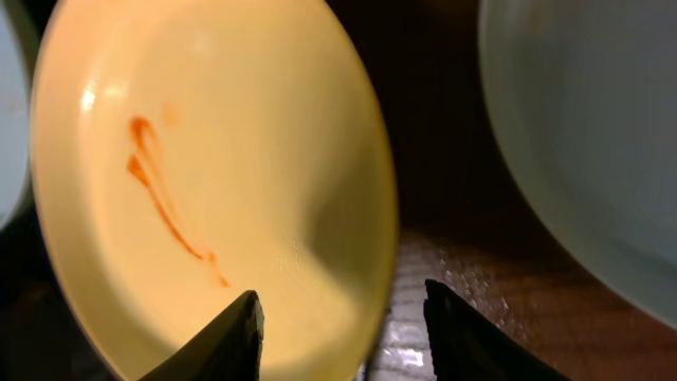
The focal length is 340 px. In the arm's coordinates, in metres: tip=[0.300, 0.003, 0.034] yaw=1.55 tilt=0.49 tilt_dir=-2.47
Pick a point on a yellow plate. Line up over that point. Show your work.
Yellow plate: pixel (212, 159)
Spot straight below the gripper: (352, 293)
Offset right in the image: about -0.064 m
Offset up in the image: about 0.044 m
Image right, in the arm's axes = (cos(yaw), sin(yaw)) = (cos(1.55), sin(1.55)) = (0.021, 1.000)
Image up, in the arm's axes = (-sin(yaw), cos(yaw)) = (-1.000, 0.021)
Move = offset right * image right + offset up * image up = -0.064 * (0.021, 1.000) + 0.044 * (-1.000, 0.021) = (-0.045, -0.063) m
Goal = tip + move = (0.300, 0.003) + (-0.045, -0.063) = (0.255, -0.060) m
Length of the move = sqrt((-0.045)^2 + (-0.063)^2) = 0.077 m
Lined up before moving (within 0.02 m)? 0.077 >= 0.02, so no
